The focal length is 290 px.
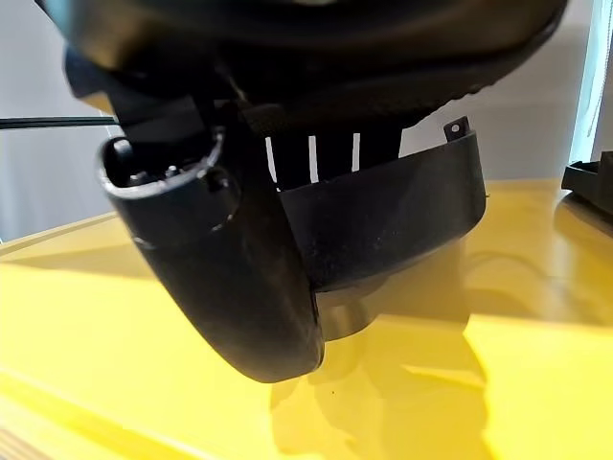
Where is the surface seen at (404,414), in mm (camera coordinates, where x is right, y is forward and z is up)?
(38, 110, -67)

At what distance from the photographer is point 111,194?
0.05m

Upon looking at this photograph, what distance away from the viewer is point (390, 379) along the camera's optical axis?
12.1cm

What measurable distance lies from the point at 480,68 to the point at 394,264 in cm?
5.0

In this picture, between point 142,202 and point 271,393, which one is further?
point 271,393

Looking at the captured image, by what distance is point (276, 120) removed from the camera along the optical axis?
0.213 ft

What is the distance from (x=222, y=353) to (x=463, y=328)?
0.380 ft

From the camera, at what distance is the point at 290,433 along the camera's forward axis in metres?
0.11

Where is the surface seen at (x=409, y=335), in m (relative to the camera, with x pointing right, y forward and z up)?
(0.049, 0.137, -0.046)

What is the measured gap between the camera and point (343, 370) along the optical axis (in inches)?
5.04

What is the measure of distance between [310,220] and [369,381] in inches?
3.23

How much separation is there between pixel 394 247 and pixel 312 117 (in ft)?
0.13

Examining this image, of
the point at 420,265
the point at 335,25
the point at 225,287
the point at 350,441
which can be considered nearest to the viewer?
the point at 335,25

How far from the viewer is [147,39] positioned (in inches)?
1.60

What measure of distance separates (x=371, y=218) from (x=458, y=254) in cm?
15.8

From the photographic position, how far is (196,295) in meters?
0.06

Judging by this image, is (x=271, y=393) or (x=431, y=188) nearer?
(x=431, y=188)

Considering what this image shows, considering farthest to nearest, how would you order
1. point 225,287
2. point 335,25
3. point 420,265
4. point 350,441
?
1. point 420,265
2. point 350,441
3. point 225,287
4. point 335,25

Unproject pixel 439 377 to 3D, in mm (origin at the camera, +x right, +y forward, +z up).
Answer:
(56, 121, -58)

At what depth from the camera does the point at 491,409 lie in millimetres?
109

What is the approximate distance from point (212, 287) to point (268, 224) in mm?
18

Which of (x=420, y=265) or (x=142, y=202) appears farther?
(x=420, y=265)

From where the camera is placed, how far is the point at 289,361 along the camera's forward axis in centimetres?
8.0
